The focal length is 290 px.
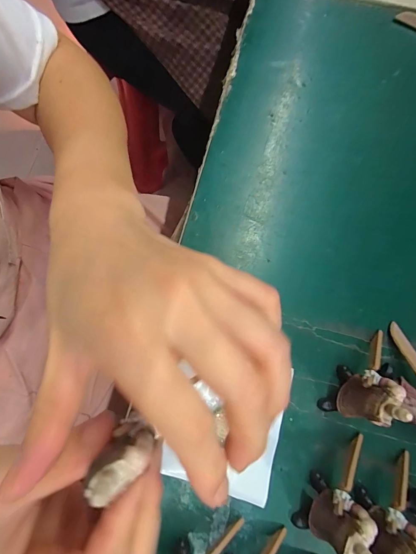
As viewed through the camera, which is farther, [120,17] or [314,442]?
[120,17]

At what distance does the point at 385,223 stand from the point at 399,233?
0.046 ft

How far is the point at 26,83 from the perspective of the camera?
20.0cm

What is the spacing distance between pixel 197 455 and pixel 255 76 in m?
0.323

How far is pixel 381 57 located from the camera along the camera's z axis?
307 mm

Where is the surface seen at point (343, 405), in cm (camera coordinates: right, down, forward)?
(9.1, 9.0, 21.8)

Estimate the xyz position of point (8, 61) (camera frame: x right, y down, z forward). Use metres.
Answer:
(-0.143, -0.152, 0.184)

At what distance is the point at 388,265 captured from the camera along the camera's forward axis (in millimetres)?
263

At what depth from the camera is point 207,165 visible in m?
0.263

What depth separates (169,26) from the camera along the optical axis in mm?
499

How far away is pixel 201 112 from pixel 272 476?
598 mm

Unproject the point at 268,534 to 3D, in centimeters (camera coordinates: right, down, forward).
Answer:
(3.9, 18.2, 21.2)

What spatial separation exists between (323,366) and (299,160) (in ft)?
0.583

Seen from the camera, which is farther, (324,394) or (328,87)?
(328,87)

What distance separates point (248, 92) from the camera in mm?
284

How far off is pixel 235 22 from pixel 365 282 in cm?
54.0

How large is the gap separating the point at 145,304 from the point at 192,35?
59.4 centimetres

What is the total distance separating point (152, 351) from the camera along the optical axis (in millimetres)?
95

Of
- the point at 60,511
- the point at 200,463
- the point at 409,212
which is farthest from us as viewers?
the point at 409,212

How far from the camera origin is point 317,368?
239mm

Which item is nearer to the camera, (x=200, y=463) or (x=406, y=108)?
(x=200, y=463)

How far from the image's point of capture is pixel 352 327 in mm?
249

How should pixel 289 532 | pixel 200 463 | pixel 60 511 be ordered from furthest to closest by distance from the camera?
pixel 289 532, pixel 60 511, pixel 200 463
